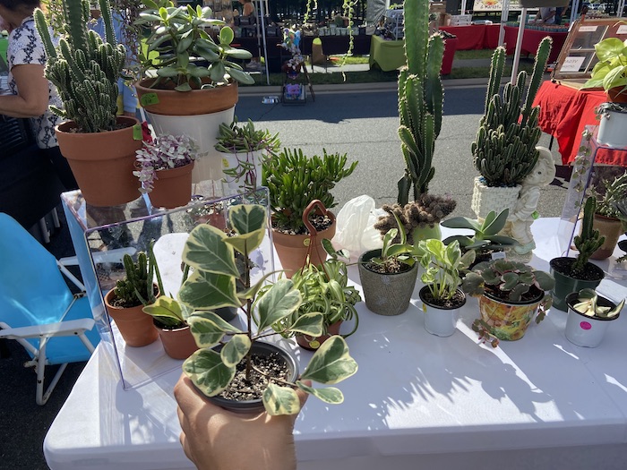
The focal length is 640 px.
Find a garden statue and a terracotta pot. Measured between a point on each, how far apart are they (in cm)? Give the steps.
Garden statue: at (529, 202), depth ≈ 138.5 cm
Terracotta pot: at (185, 99), depth ≈ 121.4 cm
Gap across the image ≈ 73.6 cm
Depth gap = 138.5 - 121.4 = 17.1 cm
Total distance = √(gap across the image² + depth gap²) = √(73.6² + 17.1²) = 75.6 cm
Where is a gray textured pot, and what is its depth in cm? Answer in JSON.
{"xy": [386, 287], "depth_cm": 125.5}
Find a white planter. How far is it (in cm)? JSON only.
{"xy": [200, 135], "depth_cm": 127.3}
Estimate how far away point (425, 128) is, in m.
1.40
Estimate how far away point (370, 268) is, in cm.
127.2
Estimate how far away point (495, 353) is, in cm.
119.4
